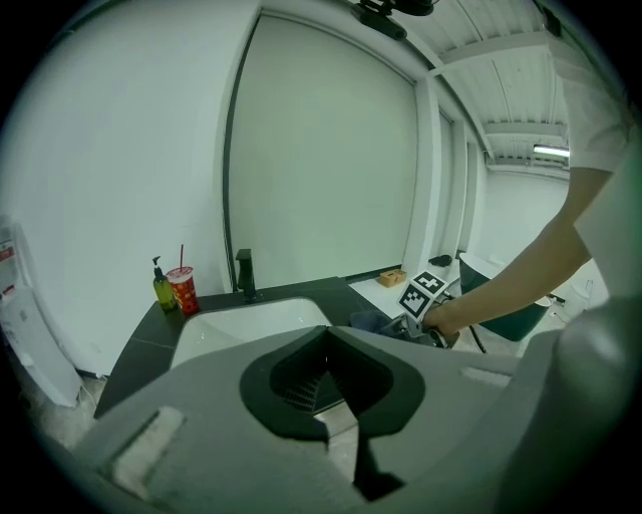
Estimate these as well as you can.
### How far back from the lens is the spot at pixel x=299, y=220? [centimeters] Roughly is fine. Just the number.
89

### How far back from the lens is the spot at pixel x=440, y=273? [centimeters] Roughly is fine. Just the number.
164

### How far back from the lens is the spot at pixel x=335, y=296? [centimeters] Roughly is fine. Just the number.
55

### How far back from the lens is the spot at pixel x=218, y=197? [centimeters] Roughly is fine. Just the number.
56

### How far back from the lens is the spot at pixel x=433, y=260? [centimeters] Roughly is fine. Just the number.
176

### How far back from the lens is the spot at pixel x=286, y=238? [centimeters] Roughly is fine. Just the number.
89

